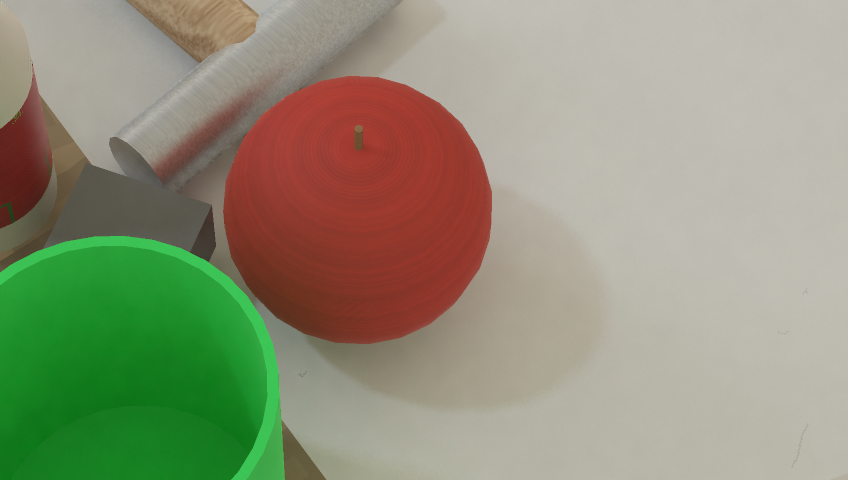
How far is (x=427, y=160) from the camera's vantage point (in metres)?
0.691

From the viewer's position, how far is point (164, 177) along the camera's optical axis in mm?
744

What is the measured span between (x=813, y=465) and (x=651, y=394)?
54 mm

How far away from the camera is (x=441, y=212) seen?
689 millimetres

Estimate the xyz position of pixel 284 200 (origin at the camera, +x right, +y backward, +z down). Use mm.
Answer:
(-40, -686, -11)

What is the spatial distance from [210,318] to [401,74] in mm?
164

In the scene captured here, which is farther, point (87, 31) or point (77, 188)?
point (87, 31)

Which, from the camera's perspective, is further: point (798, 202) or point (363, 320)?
point (798, 202)

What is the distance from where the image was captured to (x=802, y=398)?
0.736 meters

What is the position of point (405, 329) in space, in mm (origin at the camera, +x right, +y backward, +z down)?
(-6, -707, 27)

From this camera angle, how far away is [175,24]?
0.773m

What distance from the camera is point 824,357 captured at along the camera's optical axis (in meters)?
0.743

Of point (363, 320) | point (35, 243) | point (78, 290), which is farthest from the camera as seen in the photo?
point (35, 243)

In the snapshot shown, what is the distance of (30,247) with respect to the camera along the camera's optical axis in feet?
2.472

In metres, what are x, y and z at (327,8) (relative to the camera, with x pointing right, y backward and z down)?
(-0.031, -0.770, -0.075)

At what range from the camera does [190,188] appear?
766mm

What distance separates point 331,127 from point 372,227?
1.31 inches

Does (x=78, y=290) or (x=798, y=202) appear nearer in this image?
(x=78, y=290)

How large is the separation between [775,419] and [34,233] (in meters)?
0.241

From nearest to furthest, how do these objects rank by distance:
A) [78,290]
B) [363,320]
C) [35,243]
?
[78,290] < [363,320] < [35,243]

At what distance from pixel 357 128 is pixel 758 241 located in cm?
15.6

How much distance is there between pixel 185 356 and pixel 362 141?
0.081 meters

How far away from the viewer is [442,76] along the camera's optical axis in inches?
31.06
